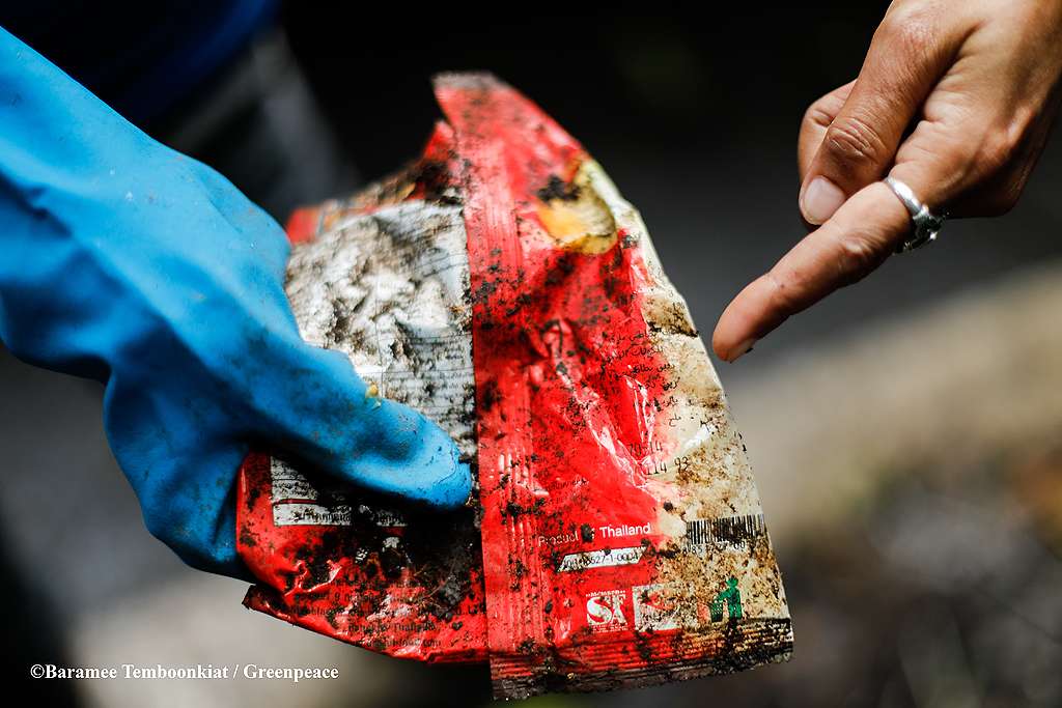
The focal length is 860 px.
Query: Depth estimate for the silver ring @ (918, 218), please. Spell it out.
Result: Twenty-two centimetres
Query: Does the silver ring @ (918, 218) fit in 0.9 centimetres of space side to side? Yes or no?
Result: No
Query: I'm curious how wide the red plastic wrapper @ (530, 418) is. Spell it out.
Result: Fourteen centimetres
